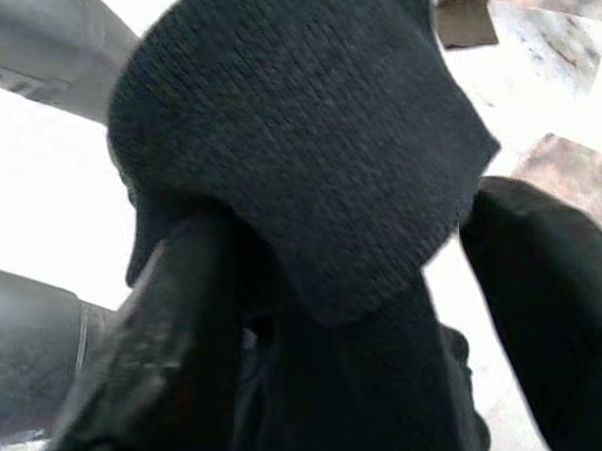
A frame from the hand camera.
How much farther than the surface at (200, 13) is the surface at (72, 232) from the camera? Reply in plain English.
It's 0.794 m farther away.
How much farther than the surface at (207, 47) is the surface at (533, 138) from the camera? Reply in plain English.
It's 0.817 m farther away.
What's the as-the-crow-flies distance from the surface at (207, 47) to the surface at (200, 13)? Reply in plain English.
Somewhere around 0.005 m.
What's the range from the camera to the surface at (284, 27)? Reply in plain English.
0.072 m from the camera.
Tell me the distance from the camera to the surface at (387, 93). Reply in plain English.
I'd estimate 0.072 m.
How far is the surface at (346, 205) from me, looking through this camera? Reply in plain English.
0.071 m from the camera.
